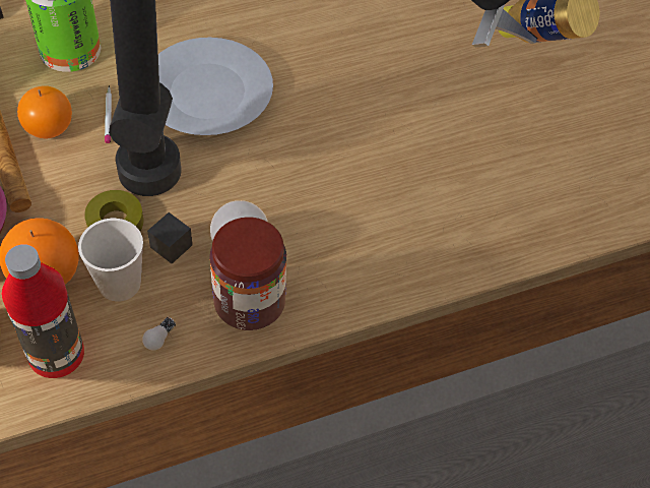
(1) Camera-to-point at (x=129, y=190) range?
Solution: Roughly 4.0 feet from the viewpoint.
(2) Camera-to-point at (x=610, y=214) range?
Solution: Roughly 4.1 feet from the viewpoint.
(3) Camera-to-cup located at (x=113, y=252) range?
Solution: Roughly 3.8 feet from the viewpoint.
